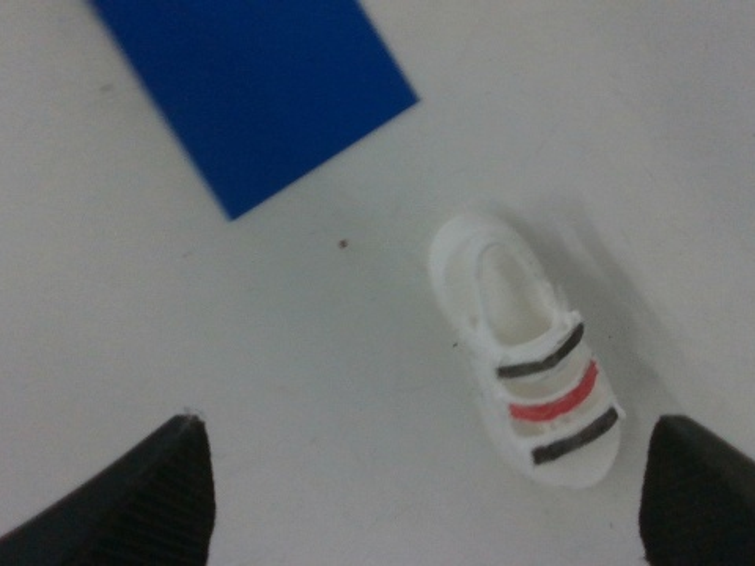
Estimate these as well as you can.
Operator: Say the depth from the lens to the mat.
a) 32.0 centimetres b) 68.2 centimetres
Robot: a
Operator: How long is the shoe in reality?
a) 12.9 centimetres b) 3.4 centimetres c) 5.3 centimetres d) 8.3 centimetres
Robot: a
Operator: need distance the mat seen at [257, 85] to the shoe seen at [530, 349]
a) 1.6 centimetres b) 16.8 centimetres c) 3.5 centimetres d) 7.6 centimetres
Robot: b
